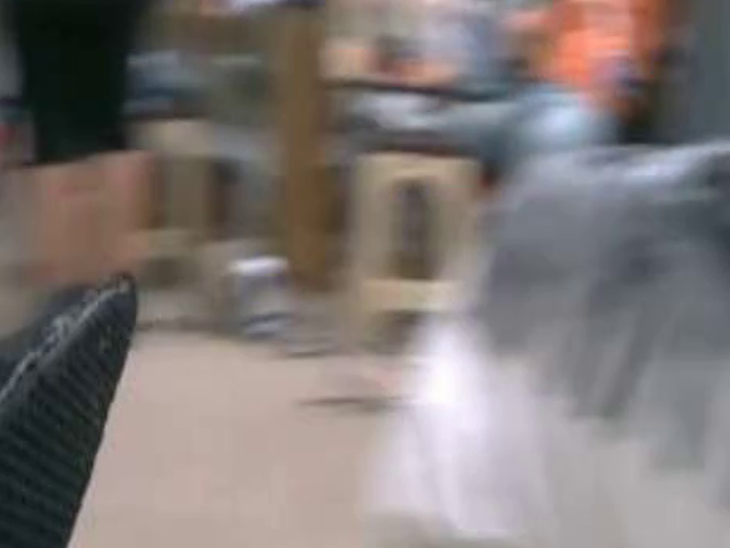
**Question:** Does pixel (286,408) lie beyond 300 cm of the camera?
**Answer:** no

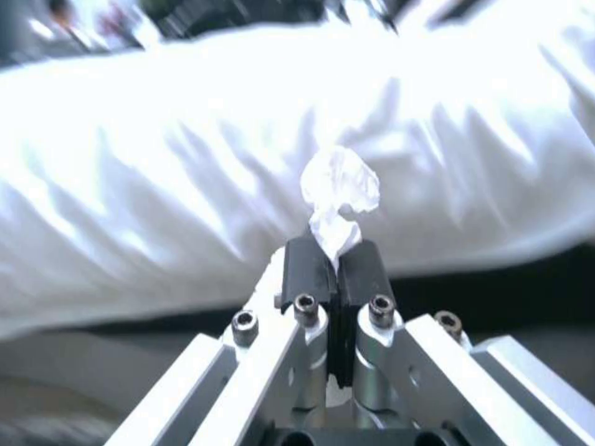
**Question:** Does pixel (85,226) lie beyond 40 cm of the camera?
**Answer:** no

